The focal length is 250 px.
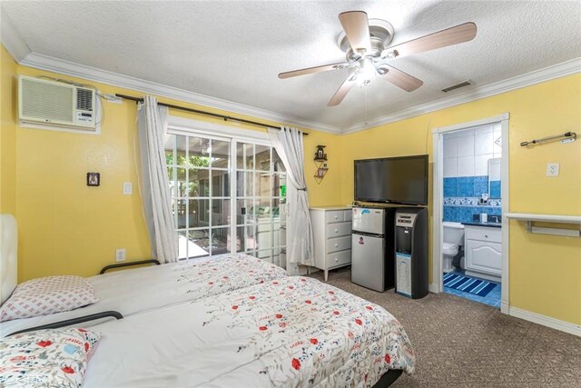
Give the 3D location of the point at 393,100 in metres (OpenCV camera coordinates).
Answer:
(1.31, -1.19, 3.14)

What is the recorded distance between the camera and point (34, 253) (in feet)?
6.95

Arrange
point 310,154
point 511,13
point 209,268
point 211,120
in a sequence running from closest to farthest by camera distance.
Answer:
point 511,13, point 209,268, point 211,120, point 310,154

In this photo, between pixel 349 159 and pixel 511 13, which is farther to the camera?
pixel 349 159

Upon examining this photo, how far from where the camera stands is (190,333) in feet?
4.24

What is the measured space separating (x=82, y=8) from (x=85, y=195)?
1.55 m

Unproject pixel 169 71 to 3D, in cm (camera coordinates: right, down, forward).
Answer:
(-118, -119, 240)

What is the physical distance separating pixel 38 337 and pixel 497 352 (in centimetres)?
298

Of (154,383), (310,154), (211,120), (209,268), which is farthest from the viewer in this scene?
(310,154)

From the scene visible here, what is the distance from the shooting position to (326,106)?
11.0ft

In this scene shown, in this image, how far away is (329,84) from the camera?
2.69 m

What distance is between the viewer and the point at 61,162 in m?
2.23

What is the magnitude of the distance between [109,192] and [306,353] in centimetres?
241

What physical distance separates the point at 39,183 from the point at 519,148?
459 centimetres

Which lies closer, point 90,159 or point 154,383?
point 154,383

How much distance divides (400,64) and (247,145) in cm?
210

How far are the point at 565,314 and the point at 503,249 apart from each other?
0.69 m

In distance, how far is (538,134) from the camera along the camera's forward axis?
2441 mm

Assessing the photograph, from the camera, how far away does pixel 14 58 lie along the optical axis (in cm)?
201

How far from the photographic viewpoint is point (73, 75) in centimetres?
229

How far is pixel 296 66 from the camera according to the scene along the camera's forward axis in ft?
7.54

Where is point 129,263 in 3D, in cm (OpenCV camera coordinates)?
(-163, 70, 249)

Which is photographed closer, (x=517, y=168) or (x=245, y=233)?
(x=517, y=168)
